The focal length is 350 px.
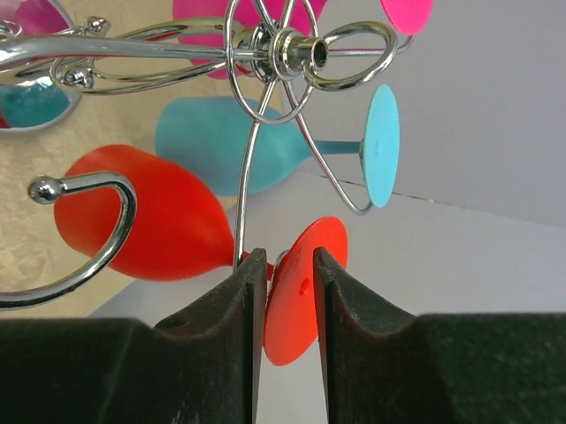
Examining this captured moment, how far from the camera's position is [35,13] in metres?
0.309

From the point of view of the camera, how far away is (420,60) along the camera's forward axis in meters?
0.516

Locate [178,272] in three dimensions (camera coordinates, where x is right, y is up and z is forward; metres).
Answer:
(-0.063, -0.032, 0.197)

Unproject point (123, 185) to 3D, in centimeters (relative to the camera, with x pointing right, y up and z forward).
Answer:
(-4.3, 0.8, 8.9)

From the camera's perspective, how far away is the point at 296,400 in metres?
0.369

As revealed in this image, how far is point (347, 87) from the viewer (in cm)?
11.8

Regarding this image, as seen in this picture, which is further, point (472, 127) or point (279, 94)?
point (279, 94)

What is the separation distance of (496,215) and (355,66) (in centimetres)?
34.4

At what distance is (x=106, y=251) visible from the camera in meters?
0.093

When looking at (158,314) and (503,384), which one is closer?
(503,384)

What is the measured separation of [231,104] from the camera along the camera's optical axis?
24.8 cm

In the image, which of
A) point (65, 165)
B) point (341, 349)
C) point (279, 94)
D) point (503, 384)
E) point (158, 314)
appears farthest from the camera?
point (279, 94)

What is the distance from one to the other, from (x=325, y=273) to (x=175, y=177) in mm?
126

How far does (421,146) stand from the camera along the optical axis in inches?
23.18

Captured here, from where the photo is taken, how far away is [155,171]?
0.203 meters

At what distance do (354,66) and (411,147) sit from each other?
0.169 metres

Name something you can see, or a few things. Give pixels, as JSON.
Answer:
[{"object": "red wine glass", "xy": [150, 215]}]

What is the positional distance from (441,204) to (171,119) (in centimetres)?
51.7
